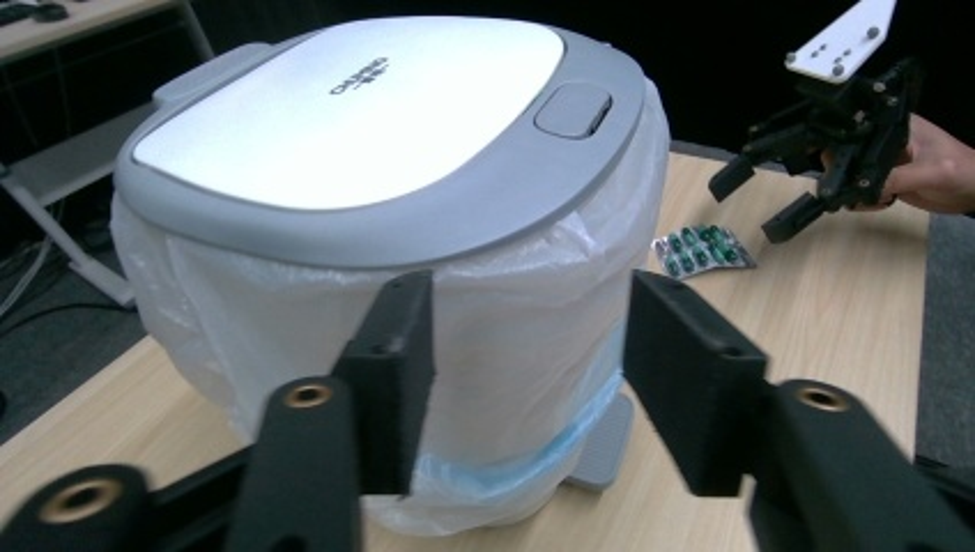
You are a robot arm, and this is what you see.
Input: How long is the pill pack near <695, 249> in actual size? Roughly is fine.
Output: around 77 mm
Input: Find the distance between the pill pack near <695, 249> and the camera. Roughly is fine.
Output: The camera is 461 mm from the pill pack near <695, 249>.
